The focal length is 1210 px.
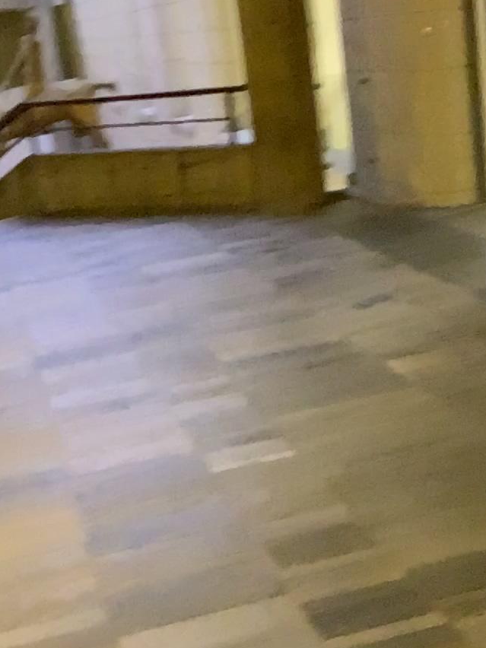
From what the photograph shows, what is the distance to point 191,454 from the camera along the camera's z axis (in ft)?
13.9

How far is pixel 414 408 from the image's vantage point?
4328mm

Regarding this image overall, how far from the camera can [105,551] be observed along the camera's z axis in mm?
3540

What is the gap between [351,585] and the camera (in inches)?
123

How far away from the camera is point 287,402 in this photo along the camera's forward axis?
4582mm

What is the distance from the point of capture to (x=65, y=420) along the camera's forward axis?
15.6 ft
